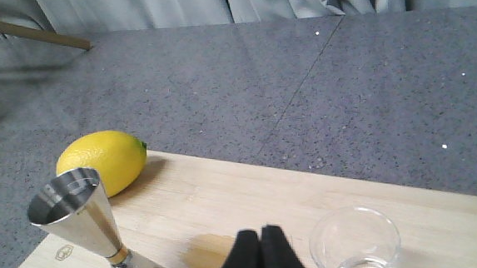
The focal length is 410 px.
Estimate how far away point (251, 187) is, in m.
0.372
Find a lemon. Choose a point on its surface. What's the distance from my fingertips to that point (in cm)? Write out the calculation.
Where the fingertips would meet: at (265, 257), depth ≈ 11.7 cm
Lemon: at (116, 153), depth ≈ 38.7 cm
Forward = object depth − fingertip depth = 38.7 − 11.7 = 27.0 cm
Right of the fingertips ≈ -14.0 cm
Down from the fingertips ≈ -2.6 cm
Distance = √(forward² + right² + down²) = √(27.0² + (-14.0)² + (-2.6)²) = 30.5 cm
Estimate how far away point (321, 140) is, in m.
0.419
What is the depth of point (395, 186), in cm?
32.5
